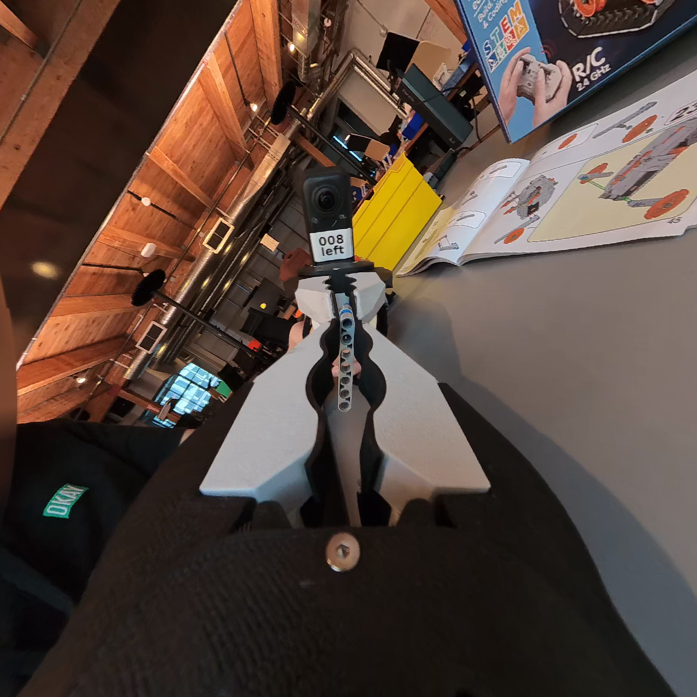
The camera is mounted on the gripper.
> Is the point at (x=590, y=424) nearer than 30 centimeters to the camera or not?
Yes.
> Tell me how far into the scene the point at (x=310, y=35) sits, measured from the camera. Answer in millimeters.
Its depth is about 4258 millimeters.
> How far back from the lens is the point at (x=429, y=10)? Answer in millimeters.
The depth is 4438 millimeters.
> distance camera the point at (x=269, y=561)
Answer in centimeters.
The depth is 4.9 centimeters.
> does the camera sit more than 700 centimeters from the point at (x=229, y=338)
No.
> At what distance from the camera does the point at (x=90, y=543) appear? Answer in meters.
Roughly 0.259 meters from the viewpoint.
